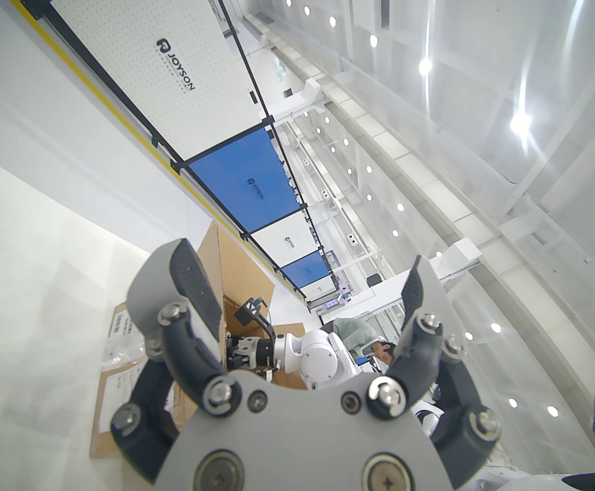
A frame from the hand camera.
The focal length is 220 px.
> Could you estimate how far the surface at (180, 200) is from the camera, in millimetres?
2141 mm
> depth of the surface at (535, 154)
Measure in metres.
3.494 m
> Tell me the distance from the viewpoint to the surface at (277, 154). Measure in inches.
98.8 in
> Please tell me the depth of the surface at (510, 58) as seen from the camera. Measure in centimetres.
313.1 cm
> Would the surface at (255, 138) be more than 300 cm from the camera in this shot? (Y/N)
N
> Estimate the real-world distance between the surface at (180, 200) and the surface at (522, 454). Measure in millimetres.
8522 mm
